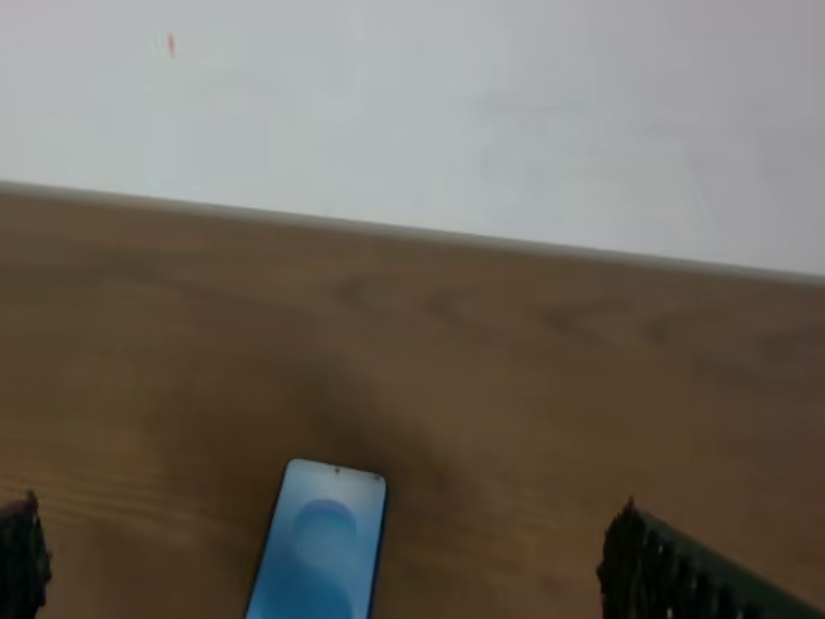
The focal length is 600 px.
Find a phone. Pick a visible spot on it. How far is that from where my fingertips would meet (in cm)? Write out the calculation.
Where the fingertips would meet: pixel (326, 542), depth ≈ 9.5 cm
Phone: pixel (309, 612), depth ≈ 36.3 cm
Ahead = object depth − fingertip depth = 36.3 − 9.5 = 26.8 cm
Right of the fingertips ≈ -1.3 cm
Down from the fingertips ≈ 13.8 cm
Straight-line distance = √(ahead² + right² + down²) = √(26.8² + (-1.3)² + 13.8²) = 30.2 cm
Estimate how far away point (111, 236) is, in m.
0.58
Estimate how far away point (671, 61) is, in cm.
46.6
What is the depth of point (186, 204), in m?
0.62
